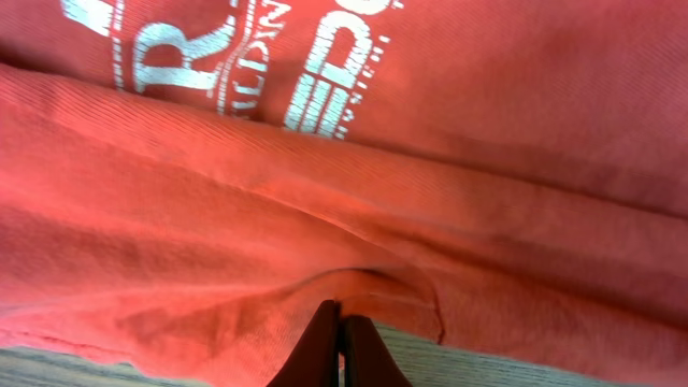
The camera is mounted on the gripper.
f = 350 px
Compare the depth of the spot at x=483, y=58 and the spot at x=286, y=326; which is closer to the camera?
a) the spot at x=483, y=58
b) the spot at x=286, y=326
a

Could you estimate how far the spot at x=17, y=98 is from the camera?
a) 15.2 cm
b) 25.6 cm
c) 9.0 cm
c

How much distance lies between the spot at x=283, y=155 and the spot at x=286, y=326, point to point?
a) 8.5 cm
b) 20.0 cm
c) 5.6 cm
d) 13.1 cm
c

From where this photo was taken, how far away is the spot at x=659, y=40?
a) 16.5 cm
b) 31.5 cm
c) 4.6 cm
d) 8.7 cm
d

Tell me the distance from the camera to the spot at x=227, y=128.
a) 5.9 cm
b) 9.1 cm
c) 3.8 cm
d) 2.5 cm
b

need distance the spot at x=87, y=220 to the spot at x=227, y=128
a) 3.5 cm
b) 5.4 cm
b

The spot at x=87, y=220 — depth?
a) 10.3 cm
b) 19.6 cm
a

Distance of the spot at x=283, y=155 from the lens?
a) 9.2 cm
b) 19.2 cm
a

